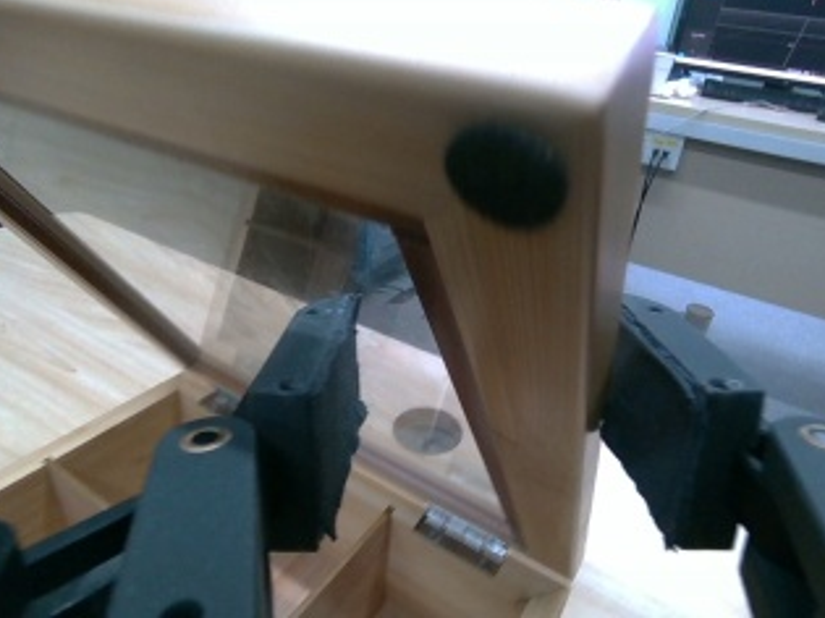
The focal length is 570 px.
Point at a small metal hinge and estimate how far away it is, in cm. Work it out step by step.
Position in the image: (464, 535)
Edge pixels: (423, 516), (504, 561)
Size in the image = sqrt((504 - 423)^2 + (561 - 516)^2) = 93 px
Actual size ≈ 3.7 cm
Depth = focal length * actual size / size in the image = 570 * 3.7 / 93 = 22.7 cm
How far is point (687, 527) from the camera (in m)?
0.07
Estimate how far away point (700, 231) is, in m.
1.42
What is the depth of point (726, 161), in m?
1.33
